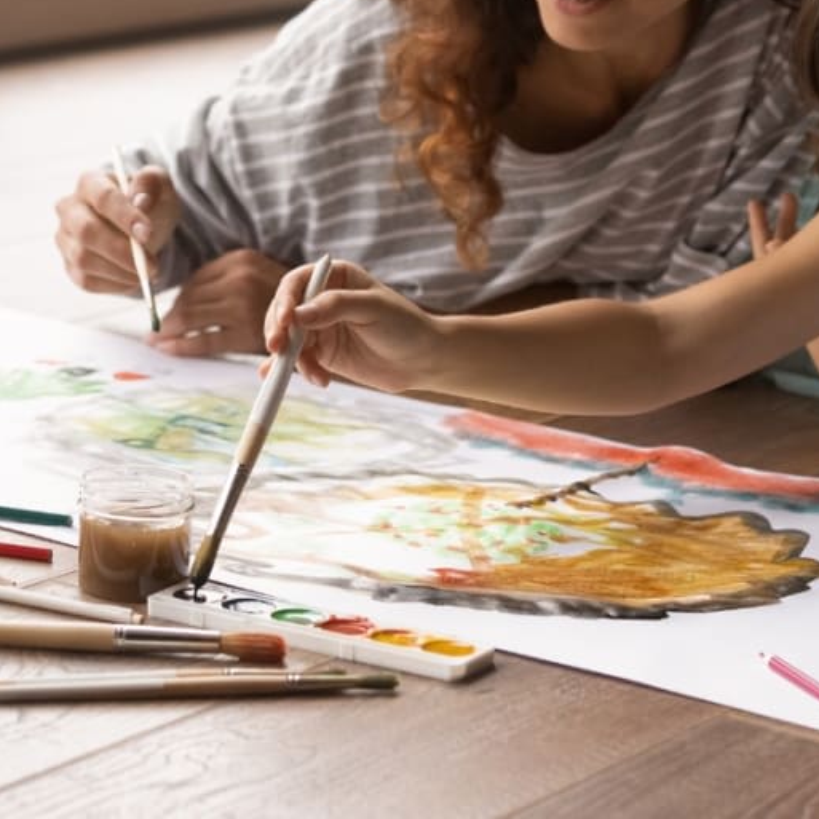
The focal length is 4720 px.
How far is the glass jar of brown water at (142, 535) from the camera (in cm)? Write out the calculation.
Edges: (135, 465), (135, 607)
Actual size ≈ 8.0 cm
Size in the image = 607 - 465 = 142 px
Distance from the camera = focal length * actual size / size in the image = 4720 * 8.0 / 142 = 265.9 cm
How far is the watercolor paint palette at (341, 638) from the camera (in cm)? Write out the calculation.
Edges: (153, 594), (492, 666)
Actual size ≈ 19.3 cm
Size in the image = sqrt((492 - 153)^2 + (666 - 594)^2) = 347 px
Distance from the camera = focal length * actual size / size in the image = 4720 * 19.3 / 347 = 262.5 cm
